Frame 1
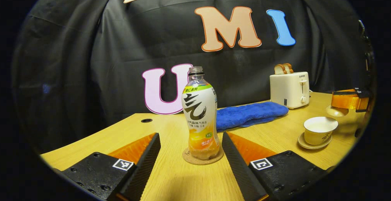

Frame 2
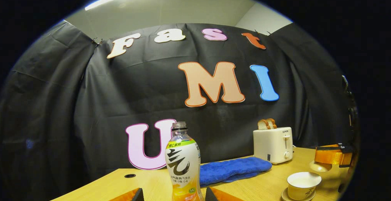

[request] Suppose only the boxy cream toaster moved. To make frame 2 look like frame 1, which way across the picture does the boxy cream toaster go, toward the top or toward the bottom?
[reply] Toward the top.
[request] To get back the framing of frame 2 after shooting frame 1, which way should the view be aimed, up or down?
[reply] Up.
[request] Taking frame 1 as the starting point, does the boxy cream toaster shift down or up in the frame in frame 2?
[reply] Down.
